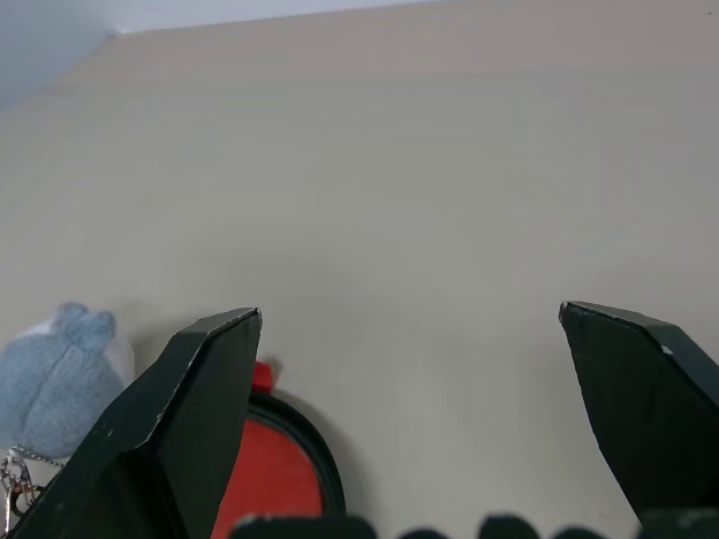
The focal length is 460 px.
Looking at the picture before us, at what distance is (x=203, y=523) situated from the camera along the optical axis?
2.74 inches

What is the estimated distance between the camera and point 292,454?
226 mm

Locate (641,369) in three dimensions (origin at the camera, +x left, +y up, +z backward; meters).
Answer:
(-0.046, -0.016, -0.075)

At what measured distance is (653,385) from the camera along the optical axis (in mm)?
71

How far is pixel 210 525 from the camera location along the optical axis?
0.072 m

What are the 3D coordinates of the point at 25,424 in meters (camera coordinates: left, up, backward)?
(0.154, -0.072, -0.206)

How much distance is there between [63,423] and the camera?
0.210 metres

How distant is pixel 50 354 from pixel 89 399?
29 millimetres

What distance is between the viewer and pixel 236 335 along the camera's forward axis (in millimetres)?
87

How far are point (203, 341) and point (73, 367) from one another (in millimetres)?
184

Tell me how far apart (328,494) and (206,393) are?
160mm

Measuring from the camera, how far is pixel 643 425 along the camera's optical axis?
0.241 feet

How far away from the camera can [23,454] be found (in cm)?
21.4

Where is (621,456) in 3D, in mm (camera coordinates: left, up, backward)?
(-46, -33, -79)

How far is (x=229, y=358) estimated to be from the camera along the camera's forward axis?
0.083 m

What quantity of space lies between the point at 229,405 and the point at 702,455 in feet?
0.240

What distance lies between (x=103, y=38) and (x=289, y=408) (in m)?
0.897

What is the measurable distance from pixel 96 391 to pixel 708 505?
0.238 meters
